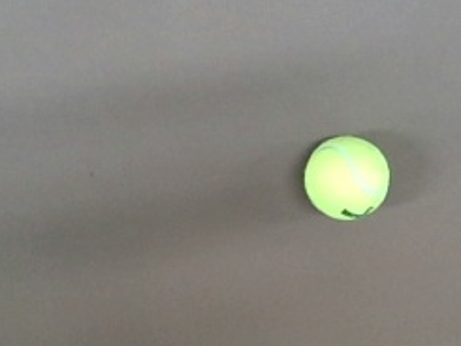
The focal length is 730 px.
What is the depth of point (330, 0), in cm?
58.7
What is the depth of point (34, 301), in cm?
66.3
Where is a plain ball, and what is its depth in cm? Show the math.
Location: (345, 177)
Edge pixels: (303, 178), (390, 178)
Size in the image = 390 - 303 = 87 px
Actual size ~ 6.8 cm
Depth = focal length * actual size / size in the image = 730 * 6.8 / 87 = 57.1 cm
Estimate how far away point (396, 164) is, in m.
0.619
